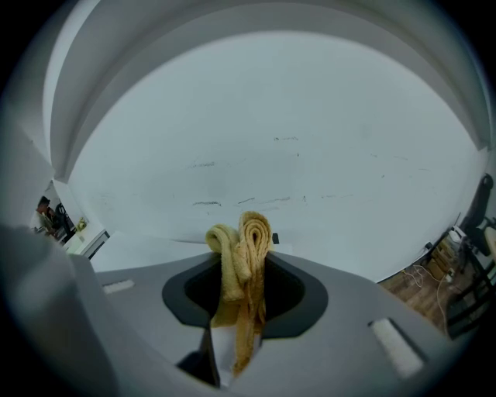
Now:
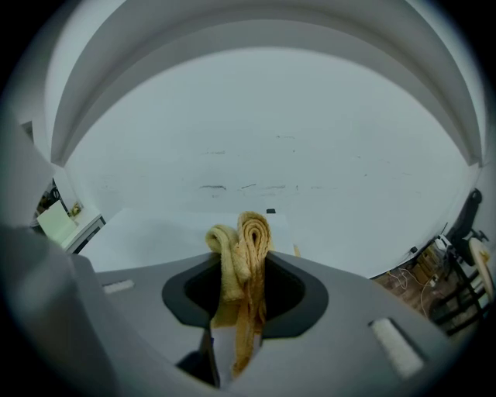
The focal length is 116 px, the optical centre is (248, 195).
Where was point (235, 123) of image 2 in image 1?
[223, 128]
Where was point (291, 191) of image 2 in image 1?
[297, 203]
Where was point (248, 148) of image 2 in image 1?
[241, 156]
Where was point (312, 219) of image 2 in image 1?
[324, 231]
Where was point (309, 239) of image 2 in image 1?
[321, 251]
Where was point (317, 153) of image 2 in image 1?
[326, 155]
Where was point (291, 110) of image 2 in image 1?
[289, 104]
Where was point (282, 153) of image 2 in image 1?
[283, 158]
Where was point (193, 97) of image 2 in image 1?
[173, 103]
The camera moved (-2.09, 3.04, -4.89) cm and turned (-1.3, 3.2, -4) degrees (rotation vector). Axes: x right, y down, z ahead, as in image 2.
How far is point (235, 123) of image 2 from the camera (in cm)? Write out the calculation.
In image 1: (223, 128)
Lens distortion: too large to triangulate
Depth ≈ 24.7 cm
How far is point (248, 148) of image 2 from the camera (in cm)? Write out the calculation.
In image 1: (241, 156)
Lens distortion: small
Corrected for the turn = (241, 156) rotated by (1.3, -3.2, 4) degrees = (237, 152)
Disparity in x = 237 - 248 = -11 px
Pixels from centre = 237 - 248 = -11 px
Depth = (focal length * move right - pixels from centre * move ahead) / disparity = (116 * (-2.09) - (-11) * (-4.89)) / (-11) = (-242.44 - 53.79) / (-11) = -296.23 / (-11) = 26.9 cm
